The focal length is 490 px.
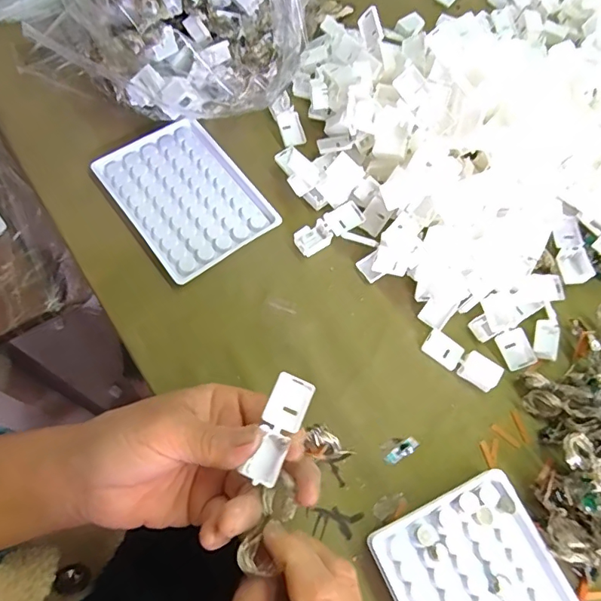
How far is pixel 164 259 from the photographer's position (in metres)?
0.357

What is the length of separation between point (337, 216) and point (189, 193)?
11.7 cm

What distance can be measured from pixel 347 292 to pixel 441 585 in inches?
7.64

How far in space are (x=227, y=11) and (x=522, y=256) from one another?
0.998 ft

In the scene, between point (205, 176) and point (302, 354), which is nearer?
point (302, 354)

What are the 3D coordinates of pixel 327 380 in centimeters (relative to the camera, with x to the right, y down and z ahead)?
(1.8, 5.4, 33.2)

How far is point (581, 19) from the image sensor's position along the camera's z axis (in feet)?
1.556

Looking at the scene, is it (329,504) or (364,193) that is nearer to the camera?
(329,504)

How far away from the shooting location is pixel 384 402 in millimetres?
332

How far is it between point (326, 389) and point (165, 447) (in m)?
0.120

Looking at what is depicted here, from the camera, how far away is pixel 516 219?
1.194 ft

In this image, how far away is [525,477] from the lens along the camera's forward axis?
0.318 m

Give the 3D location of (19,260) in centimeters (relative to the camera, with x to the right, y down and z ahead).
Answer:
(-22.7, -3.2, 39.4)

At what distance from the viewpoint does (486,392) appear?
339mm

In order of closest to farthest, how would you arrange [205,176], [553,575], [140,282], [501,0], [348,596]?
[348,596], [553,575], [140,282], [205,176], [501,0]

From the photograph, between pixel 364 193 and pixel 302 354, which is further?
pixel 364 193

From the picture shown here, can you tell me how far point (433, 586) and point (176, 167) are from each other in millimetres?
339

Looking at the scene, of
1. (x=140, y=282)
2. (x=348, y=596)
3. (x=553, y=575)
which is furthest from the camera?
(x=140, y=282)

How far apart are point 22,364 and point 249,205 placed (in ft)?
1.119

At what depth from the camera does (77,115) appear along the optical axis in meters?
0.406

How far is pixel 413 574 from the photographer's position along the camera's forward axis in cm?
28.0

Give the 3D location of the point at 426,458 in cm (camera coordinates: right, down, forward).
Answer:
(8.3, 10.4, 32.1)

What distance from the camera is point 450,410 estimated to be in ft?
1.094
